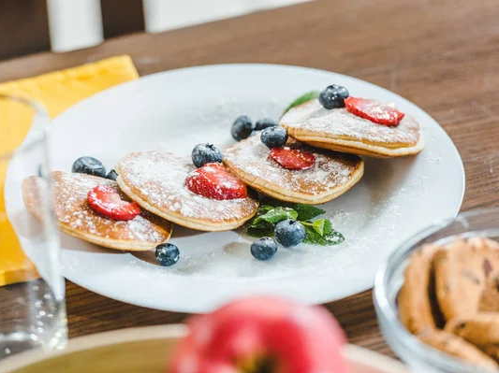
Where along the depth axis is the pancake seen at <90, 220>, counting from the camera (cm)? Answer in JSON.
Answer: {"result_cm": 68.9}
How much distance separates the camera from the green mint sprig seen at <299, 214> (cm)? Answer in JSON.
Answer: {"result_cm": 73.0}
Point <36, 258> from the pancake seen at <90, 220>, distance (cm)? Answer in JSON.
Answer: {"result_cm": 9.5}
